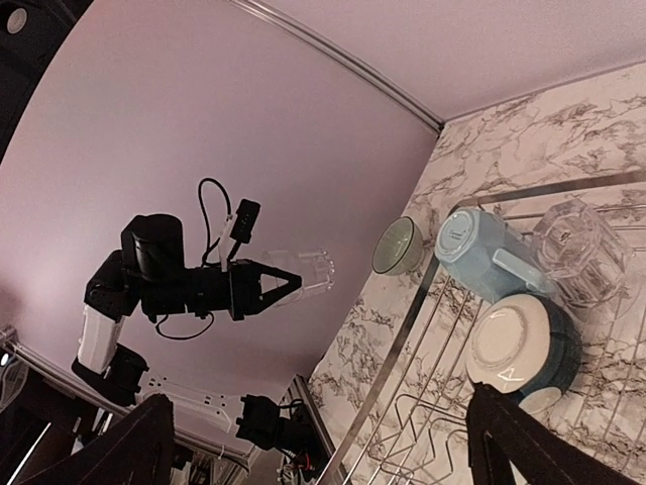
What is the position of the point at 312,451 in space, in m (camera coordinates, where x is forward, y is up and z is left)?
(0.559, -0.387, 0.005)

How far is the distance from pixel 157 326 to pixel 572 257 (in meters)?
0.785

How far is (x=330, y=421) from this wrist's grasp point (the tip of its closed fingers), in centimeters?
56.6

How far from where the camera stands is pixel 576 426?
0.706 ft

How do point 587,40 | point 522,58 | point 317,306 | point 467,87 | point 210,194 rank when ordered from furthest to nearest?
1. point 317,306
2. point 210,194
3. point 467,87
4. point 522,58
5. point 587,40

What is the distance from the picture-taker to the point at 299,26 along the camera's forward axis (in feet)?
2.423

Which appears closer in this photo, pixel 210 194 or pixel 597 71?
pixel 597 71

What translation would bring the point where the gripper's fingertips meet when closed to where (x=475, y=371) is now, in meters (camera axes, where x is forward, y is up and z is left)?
(0.174, -0.063, -0.140)

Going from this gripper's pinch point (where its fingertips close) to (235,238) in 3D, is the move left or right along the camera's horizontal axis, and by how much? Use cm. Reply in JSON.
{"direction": "left", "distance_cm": 10.0}

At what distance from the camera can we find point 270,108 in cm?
75.7

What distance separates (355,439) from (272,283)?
0.938 feet

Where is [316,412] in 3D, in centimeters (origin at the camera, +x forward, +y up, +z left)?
(64.0, -34.5, -0.3)

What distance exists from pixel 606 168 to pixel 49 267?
1.035 metres

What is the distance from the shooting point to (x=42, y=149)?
62.4 cm

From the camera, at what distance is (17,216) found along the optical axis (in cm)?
61.9

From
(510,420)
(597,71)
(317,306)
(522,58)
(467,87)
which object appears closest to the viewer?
(510,420)

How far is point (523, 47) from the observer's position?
1.442 ft

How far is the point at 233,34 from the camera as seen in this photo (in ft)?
2.367

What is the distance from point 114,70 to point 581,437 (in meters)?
1.007

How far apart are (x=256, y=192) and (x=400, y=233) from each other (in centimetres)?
32.8

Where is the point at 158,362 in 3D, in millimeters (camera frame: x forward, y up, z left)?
(728, -286, 366)

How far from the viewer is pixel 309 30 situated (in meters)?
0.742

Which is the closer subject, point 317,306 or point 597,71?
point 597,71

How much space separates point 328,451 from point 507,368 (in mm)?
411

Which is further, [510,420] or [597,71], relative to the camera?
[597,71]

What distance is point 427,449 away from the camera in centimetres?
35.8

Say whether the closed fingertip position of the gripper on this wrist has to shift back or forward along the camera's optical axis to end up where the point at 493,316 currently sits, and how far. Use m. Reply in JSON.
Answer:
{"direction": "forward", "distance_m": 0.185}
